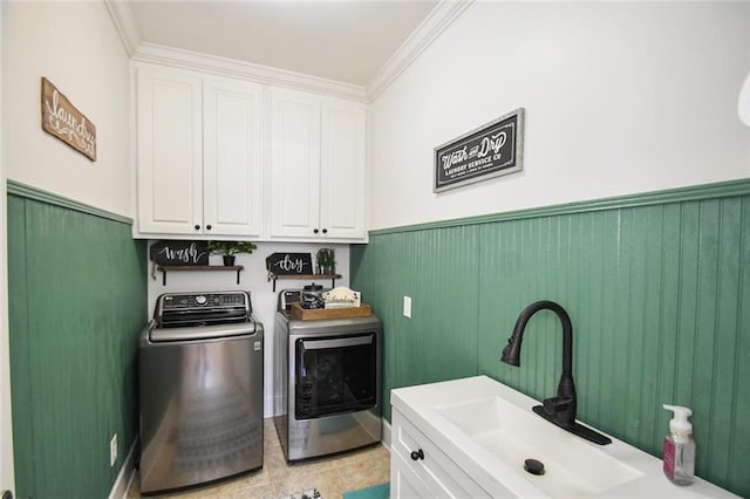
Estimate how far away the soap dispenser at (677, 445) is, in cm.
79.6
